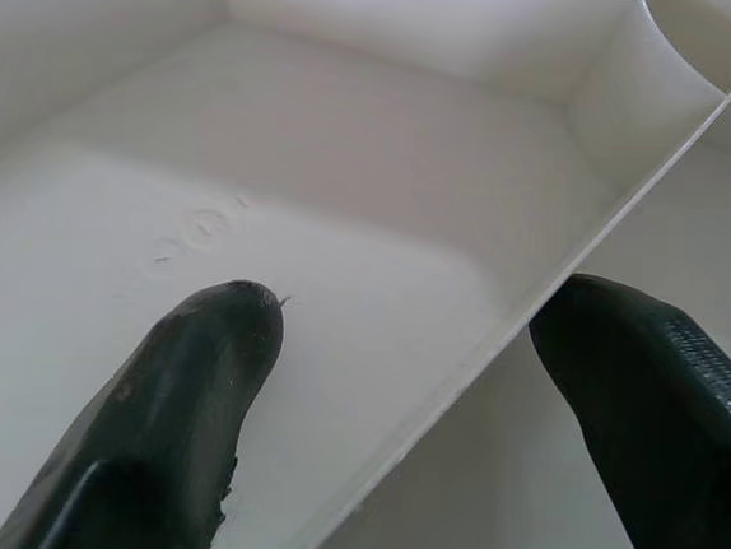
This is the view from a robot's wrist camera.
Q1. Compared with pixel (693, 372), is pixel (285, 378) closer to the camera?
Options: No | Yes
A1. No

Q2. which is nearer, pixel (158, 231) or pixel (334, 367)
Options: pixel (334, 367) | pixel (158, 231)
A2. pixel (334, 367)

Q3. Calculate the distance from pixel (629, 322) to pixel (285, 378).
Options: 4.3cm | 2.9cm | 6.4cm
A3. 6.4cm

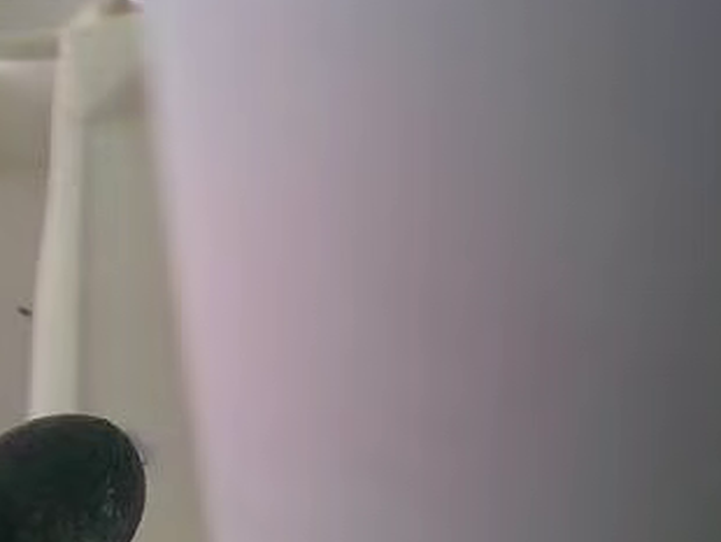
Q4. Calculate the distance from the leg located at (566, 277) to pixel (80, 445).
Options: 5.7cm | 3.6cm
A4. 5.7cm

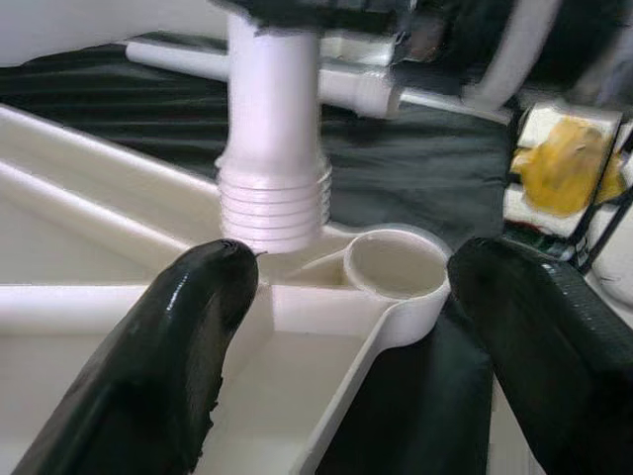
Q5. Calculate the distance from pixel (80, 48) to pixel (501, 366).
Options: 161.1cm | 43.9cm | 104.5cm | 67.8cm
A5. 104.5cm

